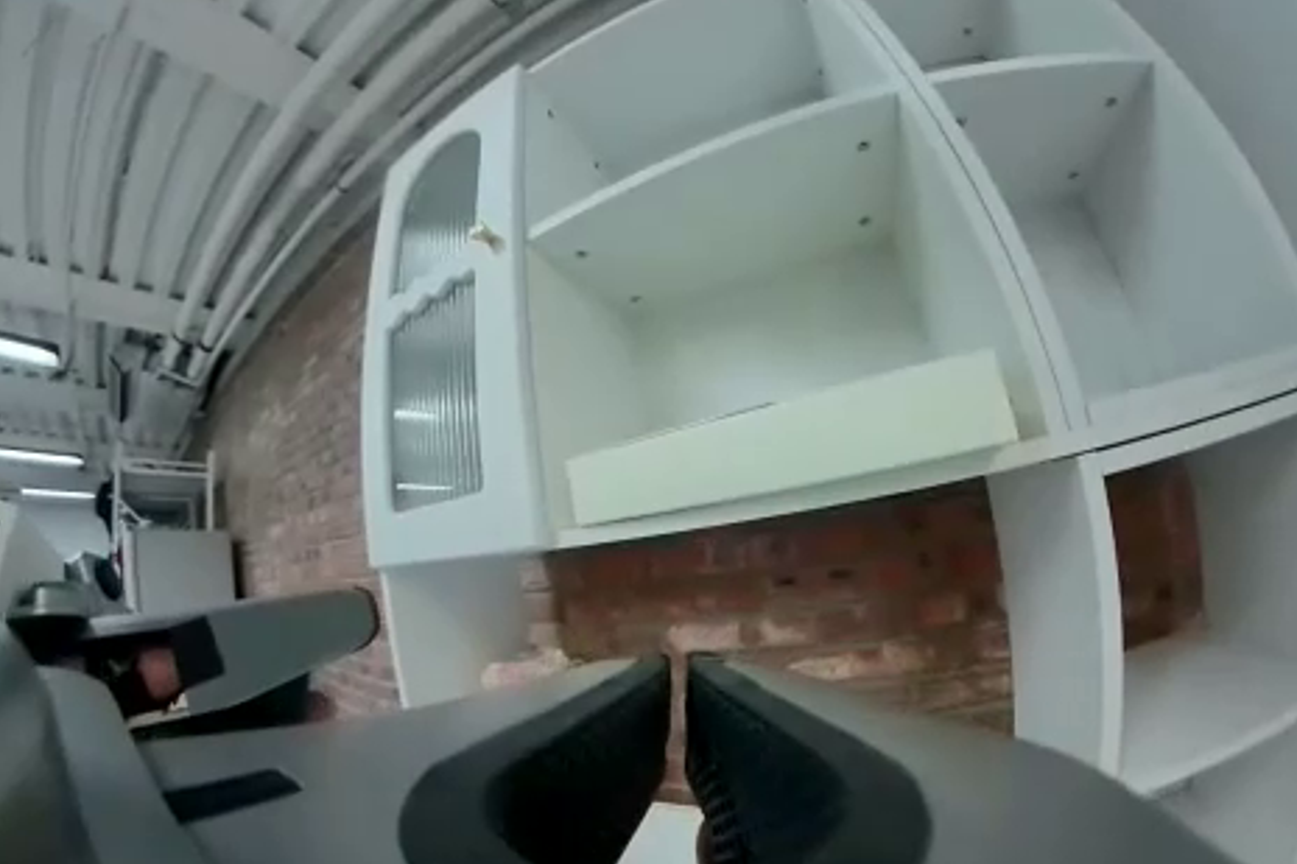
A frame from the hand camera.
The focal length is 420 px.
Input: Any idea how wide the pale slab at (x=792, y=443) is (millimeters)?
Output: Approximately 57 millimeters.
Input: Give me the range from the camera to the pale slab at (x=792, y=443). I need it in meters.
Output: Approximately 0.272 meters.
